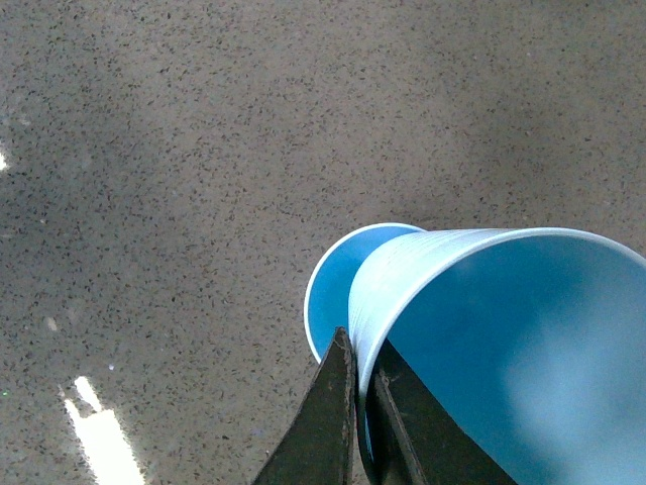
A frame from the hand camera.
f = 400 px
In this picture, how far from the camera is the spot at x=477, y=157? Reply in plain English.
Estimated at 27.4 centimeters.

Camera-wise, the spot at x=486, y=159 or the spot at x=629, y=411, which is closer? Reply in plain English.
The spot at x=629, y=411 sits closer.

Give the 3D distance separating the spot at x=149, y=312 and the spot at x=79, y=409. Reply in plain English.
They're about 6.6 centimeters apart.

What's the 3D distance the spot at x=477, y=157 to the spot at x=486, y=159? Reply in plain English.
approx 0.6 centimeters

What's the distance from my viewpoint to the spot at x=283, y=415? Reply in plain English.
I'd say 23.8 centimeters.

